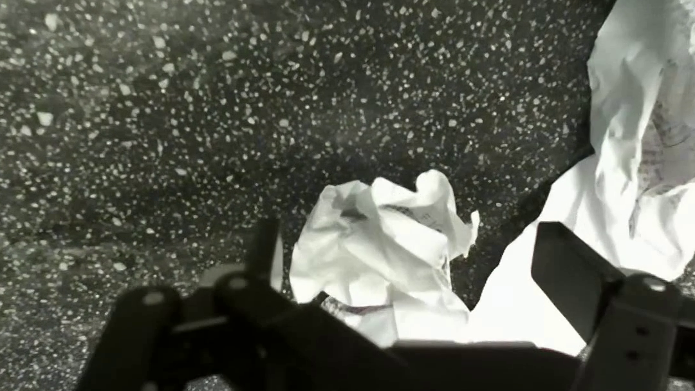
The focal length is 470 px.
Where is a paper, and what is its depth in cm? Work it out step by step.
Pixel: (384, 236)
Edges: (295, 245), (448, 262)
Span in the image = √((448 - 295)² + (262 - 245)²) = 154 px
Real span ≈ 6.2 cm
Depth = focal length × real span / span in the image = 470 × 6.2 / 154 = 18.9 cm
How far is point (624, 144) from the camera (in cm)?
17.7
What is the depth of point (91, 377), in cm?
8.3
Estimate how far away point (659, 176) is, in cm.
18.0
